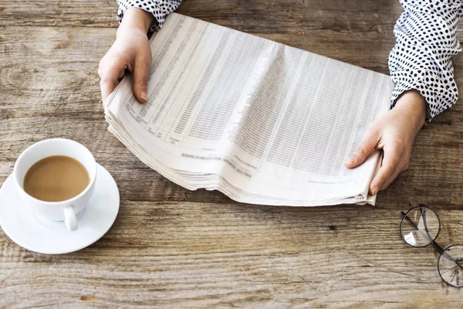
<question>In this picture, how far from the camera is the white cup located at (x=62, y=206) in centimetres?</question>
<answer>Around 83.4 cm.</answer>
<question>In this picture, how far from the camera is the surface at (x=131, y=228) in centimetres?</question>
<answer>Around 90.0 cm.</answer>
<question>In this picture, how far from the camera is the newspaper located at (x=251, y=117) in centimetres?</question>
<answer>Around 99.0 cm.</answer>
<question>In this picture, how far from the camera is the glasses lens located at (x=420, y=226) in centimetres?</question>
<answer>Around 93.6 cm.</answer>
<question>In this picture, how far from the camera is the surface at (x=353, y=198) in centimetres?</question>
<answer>Around 92.1 cm.</answer>
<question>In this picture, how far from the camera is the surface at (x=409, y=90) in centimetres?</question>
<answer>Around 104.4 cm.</answer>
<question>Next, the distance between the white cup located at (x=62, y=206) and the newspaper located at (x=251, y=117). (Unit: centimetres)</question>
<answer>Around 28.4 cm.</answer>
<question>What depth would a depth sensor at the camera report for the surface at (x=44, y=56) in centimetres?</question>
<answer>Around 105.9 cm.</answer>
